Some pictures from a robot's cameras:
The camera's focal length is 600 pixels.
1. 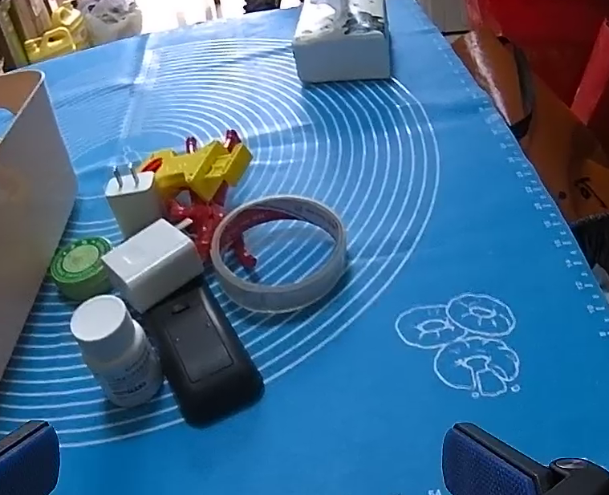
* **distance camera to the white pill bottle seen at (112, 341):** 29.5 centimeters
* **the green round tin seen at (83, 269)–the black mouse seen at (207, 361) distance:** 13.6 centimeters
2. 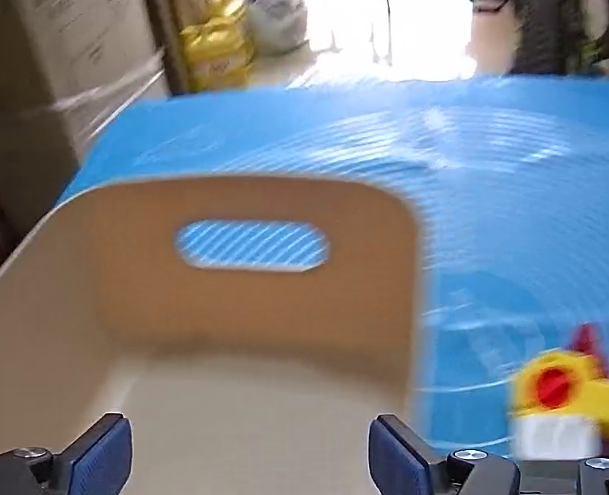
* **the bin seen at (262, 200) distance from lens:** 30.2 centimeters
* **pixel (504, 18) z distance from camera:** 187.6 centimeters
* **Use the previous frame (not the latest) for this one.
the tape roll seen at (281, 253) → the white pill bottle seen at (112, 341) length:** 14.7 centimeters
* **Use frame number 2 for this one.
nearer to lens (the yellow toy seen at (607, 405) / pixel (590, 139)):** The yellow toy seen at (607, 405)
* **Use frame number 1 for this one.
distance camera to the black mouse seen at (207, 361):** 32.0 centimeters
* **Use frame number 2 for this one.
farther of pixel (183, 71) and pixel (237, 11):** Pixel (237, 11)
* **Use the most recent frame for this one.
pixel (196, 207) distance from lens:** 31.2 centimeters
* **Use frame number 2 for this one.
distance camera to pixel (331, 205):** 29.1 centimeters
